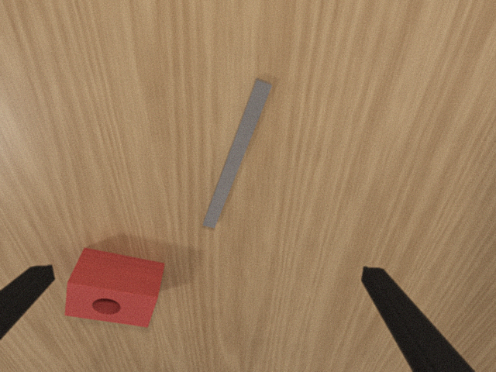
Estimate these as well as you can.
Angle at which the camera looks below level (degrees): 54
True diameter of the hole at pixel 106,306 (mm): 26
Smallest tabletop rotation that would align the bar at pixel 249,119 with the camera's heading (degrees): 24
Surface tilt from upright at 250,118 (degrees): 90
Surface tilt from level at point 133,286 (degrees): 90
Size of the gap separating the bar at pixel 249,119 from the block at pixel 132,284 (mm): 72
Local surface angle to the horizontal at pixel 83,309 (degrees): 0
